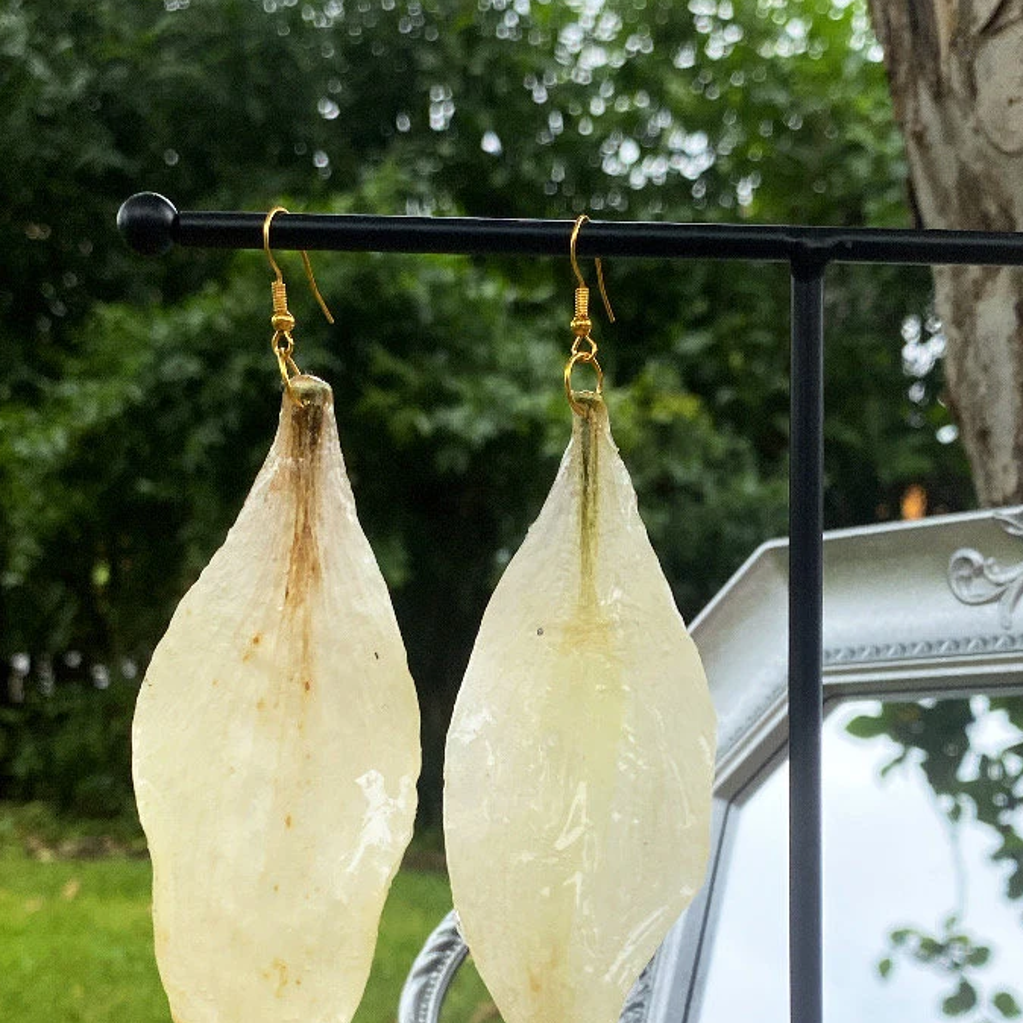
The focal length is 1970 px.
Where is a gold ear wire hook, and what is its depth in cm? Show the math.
Location: (583, 327)
Endpoints: (583, 211), (583, 419)
Size in the image = 419 - 211 = 208 px
Physical size ~ 2.0 cm
Distance from the camera = focal length * physical size / size in the image = 1970 * 2.0 / 208 = 18.9 cm
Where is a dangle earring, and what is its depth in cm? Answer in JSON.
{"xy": [276, 800], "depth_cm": 18.9}
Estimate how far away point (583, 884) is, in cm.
18.8
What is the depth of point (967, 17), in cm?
28.3
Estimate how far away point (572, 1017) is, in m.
0.19
